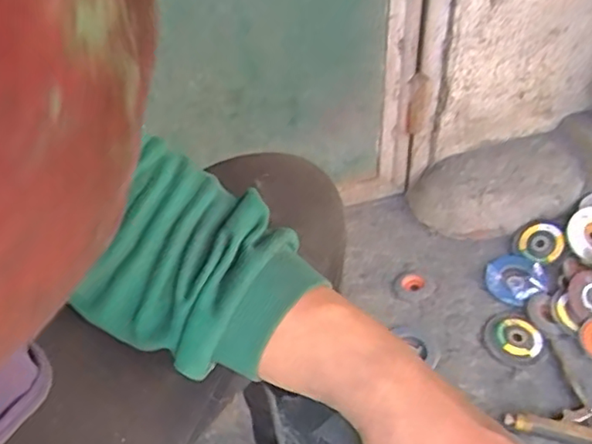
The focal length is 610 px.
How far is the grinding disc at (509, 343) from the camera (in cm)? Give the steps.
Endpoints: (481, 339), (544, 339)
Physical span ≈ 10.0 cm
Span in pixels = 544 - 481 = 63 px
Depth = focal length × physical span / span in pixels = 610 × 10.0 / 63 = 96.8 cm
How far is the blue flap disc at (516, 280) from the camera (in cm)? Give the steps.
Endpoints: (484, 280), (549, 280)
Physical span ≈ 11.1 cm
Span in pixels = 549 - 484 = 65 px
Depth = focal length × physical span / span in pixels = 610 × 11.1 / 65 = 104.2 cm
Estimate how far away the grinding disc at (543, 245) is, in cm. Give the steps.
Endpoints: (513, 242), (565, 242)
Physical span ≈ 9.2 cm
Span in pixels = 565 - 513 = 52 px
Depth = focal length × physical span / span in pixels = 610 × 9.2 / 52 = 107.9 cm
